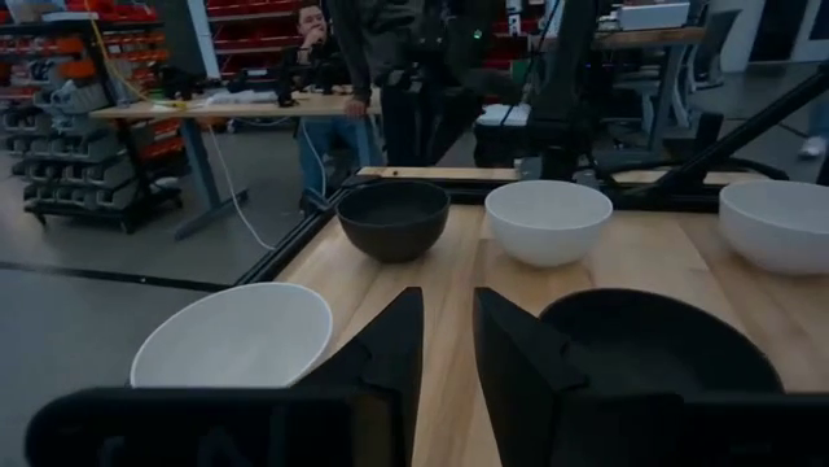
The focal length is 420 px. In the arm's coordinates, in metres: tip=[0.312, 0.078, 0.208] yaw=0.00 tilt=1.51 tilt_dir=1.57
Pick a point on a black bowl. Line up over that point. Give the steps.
Black bowl: pixel (661, 344)
Spot straight below the gripper: below the picture
Gap right in the picture: about 0.176 m
Gap up in the picture: about 0.184 m
Picture right, in the arm's axes = (cos(yaw), sin(yaw)) = (cos(0.00), sin(0.00)) = (1.000, 0.000)
Picture up, in the arm's axes = (-sin(yaw), cos(yaw)) = (0.000, 1.000)
Move = gap right * picture right + gap up * picture up = 0.176 * (1.000, 0.000) + 0.184 * (0.000, 1.000) = (0.176, 0.184) m
Goal = tip + move = (0.312, 0.078) + (0.176, 0.184) = (0.488, 0.262) m
Length of the move = sqrt(0.176^2 + 0.184^2) = 0.255 m
Lined up to begin with (within 0.02 m)? 0.255 >= 0.02, so no
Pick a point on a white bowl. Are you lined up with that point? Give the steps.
White bowl: pixel (233, 339)
Spot straight below the gripper: below the picture
Gap right in the picture: about -0.192 m
Gap up in the picture: about 0.222 m
Picture right, in the arm's axes = (cos(yaw), sin(yaw)) = (cos(0.00), sin(0.00)) = (1.000, 0.000)
Picture up, in the arm's axes = (-sin(yaw), cos(yaw)) = (0.000, 1.000)
Move = gap right * picture right + gap up * picture up = -0.192 * (1.000, 0.000) + 0.222 * (0.000, 1.000) = (-0.192, 0.222) m
Goal = tip + move = (0.312, 0.078) + (-0.192, 0.222) = (0.120, 0.300) m
Length of the move = sqrt((-0.192)^2 + 0.222^2) = 0.294 m
Lined up (within 0.02 m)? 0.294 >= 0.02, so no
